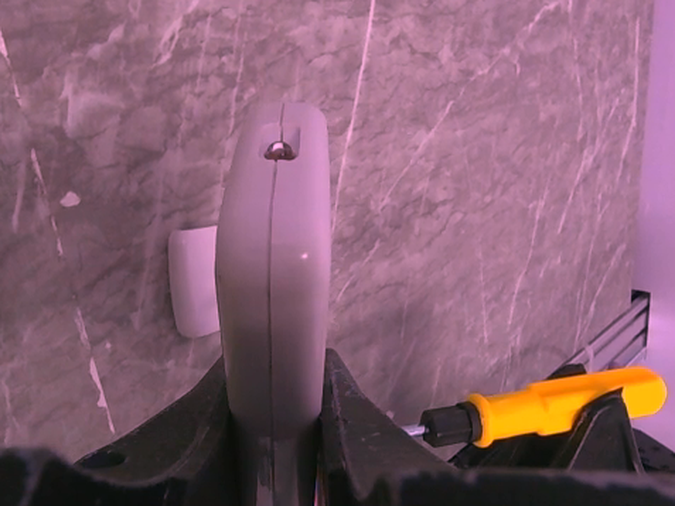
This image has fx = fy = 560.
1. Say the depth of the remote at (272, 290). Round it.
8 cm.
